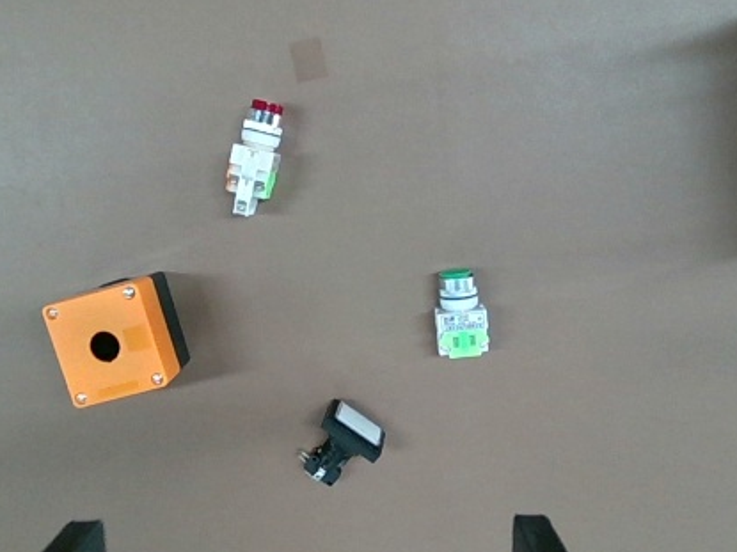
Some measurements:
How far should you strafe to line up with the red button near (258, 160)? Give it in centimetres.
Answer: left: 6.0 centimetres
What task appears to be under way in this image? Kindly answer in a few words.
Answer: Possibly picking up or assembling push-button parts
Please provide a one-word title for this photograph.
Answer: Components
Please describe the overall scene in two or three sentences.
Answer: Several electrical control parts lie spread out on a plain brownish-grey surface, viewed from above. They include an orange and black box with a round hole, two light-coloured switch units with red and green tops, and a small black part with a pale rectangular face. Two dark gripper tips are visible at the bottom edge.
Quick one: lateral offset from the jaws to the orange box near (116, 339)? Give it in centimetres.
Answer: left: 15.9 centimetres
